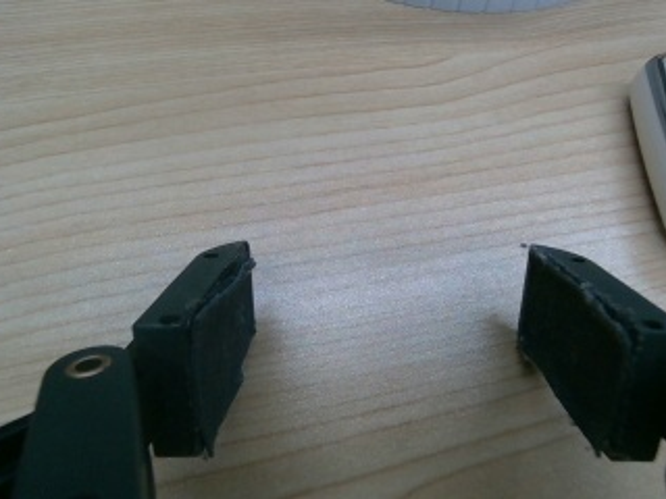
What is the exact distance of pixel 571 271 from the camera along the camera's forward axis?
0.253 feet

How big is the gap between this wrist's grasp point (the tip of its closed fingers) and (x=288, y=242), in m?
0.027

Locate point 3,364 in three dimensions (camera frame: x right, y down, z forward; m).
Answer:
(-0.075, 0.026, 0.104)

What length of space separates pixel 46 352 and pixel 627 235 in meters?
0.148

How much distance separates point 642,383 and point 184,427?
0.066 m

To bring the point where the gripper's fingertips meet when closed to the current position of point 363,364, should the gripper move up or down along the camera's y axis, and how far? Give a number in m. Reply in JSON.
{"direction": "down", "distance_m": 0.019}

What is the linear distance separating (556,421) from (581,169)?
0.074 m

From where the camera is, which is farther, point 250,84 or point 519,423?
point 250,84

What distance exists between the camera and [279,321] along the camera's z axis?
0.356ft

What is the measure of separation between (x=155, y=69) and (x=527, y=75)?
127mm

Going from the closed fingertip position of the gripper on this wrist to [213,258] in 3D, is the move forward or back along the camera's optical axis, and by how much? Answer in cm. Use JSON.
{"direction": "back", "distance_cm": 2.8}

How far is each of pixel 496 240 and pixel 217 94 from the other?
3.88 inches

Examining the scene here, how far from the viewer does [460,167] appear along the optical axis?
0.431 ft

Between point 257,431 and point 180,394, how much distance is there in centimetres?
3.6

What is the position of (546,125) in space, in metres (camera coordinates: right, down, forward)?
(0.067, -0.039, 0.139)

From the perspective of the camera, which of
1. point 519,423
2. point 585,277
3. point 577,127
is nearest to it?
point 585,277

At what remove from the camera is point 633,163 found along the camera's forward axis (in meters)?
0.131

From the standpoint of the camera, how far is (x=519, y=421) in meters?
0.096

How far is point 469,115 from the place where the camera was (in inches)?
5.59

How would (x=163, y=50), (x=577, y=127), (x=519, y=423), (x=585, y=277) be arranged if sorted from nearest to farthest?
(x=585, y=277) < (x=519, y=423) < (x=577, y=127) < (x=163, y=50)

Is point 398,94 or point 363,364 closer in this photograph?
point 363,364

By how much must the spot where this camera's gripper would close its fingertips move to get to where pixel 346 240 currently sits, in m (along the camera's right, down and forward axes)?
(-0.009, -0.010, 0.006)

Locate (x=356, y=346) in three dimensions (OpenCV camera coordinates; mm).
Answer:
(6, 22, 105)

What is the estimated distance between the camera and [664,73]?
0.424 feet

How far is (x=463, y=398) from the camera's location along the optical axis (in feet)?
0.323

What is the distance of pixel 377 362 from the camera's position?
10.3cm
